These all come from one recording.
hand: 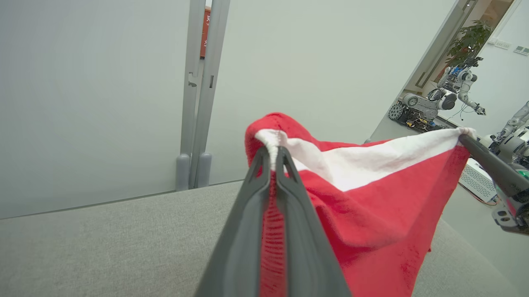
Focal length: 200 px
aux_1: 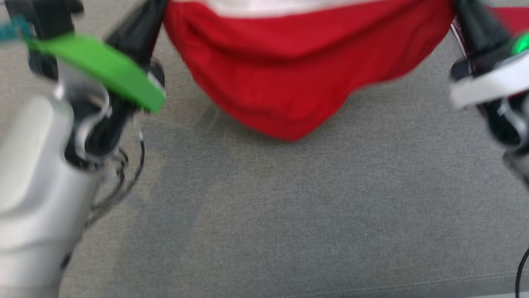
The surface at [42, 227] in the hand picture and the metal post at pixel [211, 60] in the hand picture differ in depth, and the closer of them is the surface at [42, 227] in the hand picture.
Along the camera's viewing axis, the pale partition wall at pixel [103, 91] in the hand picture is 43.4 centimeters out.
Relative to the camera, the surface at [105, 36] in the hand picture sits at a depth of 38.2 centimeters.
